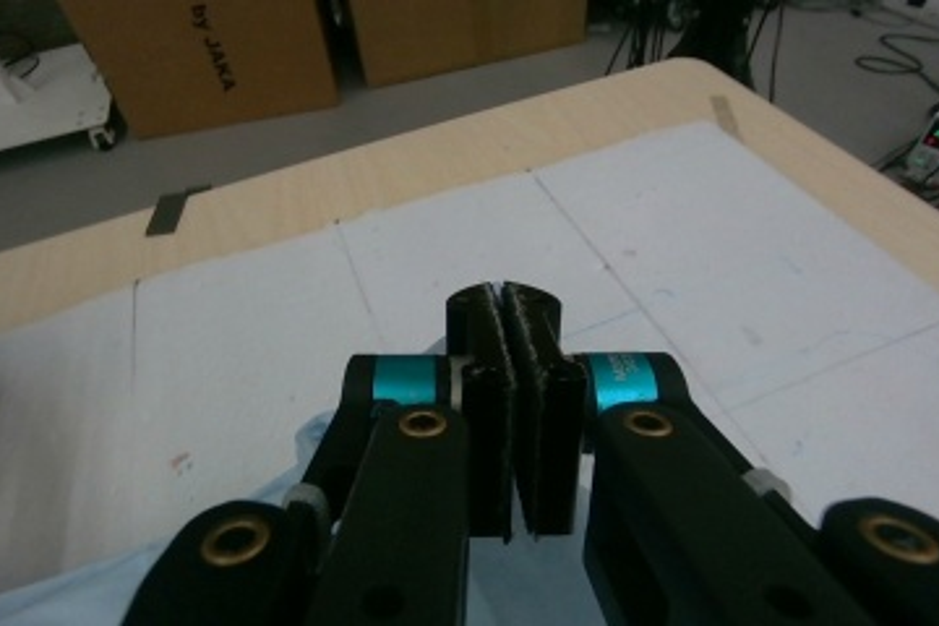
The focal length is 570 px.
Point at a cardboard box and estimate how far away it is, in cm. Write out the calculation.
Location: (207, 63)
Edge pixels: (100, 69), (329, 69)
Size in pixels = 329 - 100 = 229 px
True size ≈ 62.2 cm
Depth = focal length × true size / size in pixels = 570 × 62.2 / 229 = 154.8 cm
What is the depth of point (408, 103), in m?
1.75
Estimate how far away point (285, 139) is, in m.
1.67
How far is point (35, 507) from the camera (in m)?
0.24
